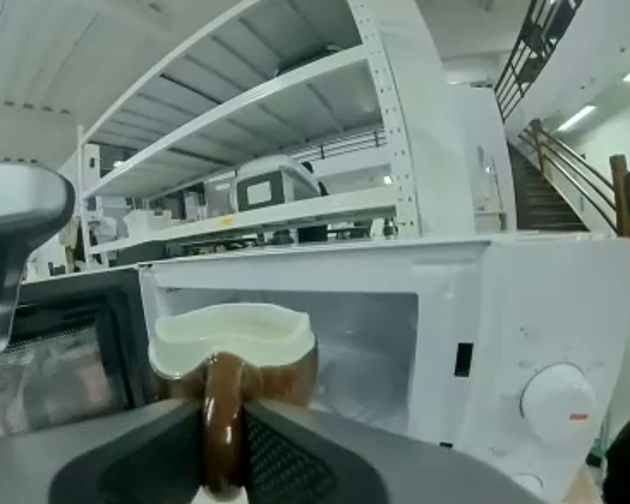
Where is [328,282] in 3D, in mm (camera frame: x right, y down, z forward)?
(10, 22, 192)

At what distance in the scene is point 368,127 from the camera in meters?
1.27

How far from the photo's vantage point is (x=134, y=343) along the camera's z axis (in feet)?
0.82

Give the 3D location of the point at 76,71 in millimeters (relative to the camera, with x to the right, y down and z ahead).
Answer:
(-2147, -1904, 1552)

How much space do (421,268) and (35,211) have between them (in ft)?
0.66

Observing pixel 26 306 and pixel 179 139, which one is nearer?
pixel 26 306

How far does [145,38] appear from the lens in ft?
5.28

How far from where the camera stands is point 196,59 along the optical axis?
1.00 m

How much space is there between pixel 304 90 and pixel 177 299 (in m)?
0.86

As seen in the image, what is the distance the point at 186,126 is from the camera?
0.92m

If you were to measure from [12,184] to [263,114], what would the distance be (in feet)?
3.50

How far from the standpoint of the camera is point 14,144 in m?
2.03

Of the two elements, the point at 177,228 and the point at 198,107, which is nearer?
the point at 177,228

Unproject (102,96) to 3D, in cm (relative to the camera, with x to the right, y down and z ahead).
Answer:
(-221.8, -185.1, 202.4)

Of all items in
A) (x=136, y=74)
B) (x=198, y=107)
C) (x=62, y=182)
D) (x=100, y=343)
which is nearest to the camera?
(x=62, y=182)

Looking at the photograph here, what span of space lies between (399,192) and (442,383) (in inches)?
23.00

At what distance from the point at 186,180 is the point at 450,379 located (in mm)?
1873

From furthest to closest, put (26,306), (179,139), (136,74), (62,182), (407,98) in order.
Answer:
1. (136,74)
2. (179,139)
3. (407,98)
4. (26,306)
5. (62,182)

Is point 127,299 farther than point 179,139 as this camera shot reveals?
No

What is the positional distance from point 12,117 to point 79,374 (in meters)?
3.69

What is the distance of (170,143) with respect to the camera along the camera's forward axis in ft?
3.18

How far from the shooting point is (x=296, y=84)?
30.01 inches

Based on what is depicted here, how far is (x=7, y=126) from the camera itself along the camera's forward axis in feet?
5.35
